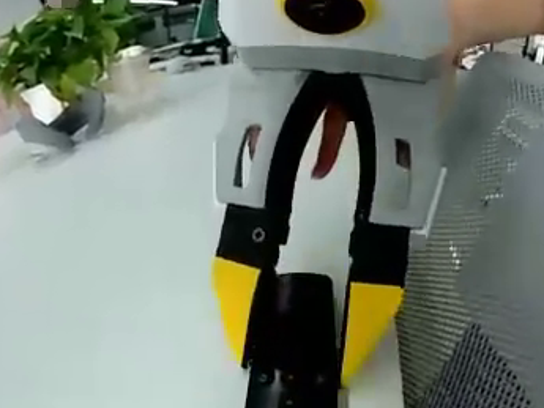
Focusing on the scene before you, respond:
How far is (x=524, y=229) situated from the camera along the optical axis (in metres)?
0.126

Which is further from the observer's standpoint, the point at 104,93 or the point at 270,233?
the point at 104,93

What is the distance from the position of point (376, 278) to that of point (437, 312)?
73mm

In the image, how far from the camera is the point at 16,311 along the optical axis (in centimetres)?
17.6

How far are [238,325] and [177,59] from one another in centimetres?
146.2

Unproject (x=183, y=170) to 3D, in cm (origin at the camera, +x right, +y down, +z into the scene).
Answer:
(-9.4, -3.8, 34.8)

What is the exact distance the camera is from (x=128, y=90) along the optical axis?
0.586 m

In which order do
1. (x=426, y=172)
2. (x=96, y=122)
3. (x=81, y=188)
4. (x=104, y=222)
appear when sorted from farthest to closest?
(x=96, y=122) > (x=81, y=188) > (x=104, y=222) > (x=426, y=172)

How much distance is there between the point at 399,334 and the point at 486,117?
150 millimetres

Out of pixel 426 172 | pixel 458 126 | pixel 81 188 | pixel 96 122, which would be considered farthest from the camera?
pixel 96 122

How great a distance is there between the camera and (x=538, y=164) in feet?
0.421

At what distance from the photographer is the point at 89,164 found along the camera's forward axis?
15.84 inches

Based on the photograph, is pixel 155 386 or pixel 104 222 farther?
pixel 104 222

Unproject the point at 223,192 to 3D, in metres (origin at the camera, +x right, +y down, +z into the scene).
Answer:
(-0.019, -0.005, 0.129)

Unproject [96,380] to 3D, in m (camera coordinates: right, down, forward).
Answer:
(-0.091, 0.083, 0.134)

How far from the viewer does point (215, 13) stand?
4.799ft

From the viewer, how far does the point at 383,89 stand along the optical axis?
0.109 m

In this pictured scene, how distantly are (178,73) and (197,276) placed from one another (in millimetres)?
1242

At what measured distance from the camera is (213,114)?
559 mm

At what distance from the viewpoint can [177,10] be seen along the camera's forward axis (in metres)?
5.310

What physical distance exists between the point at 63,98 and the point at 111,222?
1.403 ft

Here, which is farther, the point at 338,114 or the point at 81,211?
the point at 81,211

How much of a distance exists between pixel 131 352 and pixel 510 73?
11.00 inches
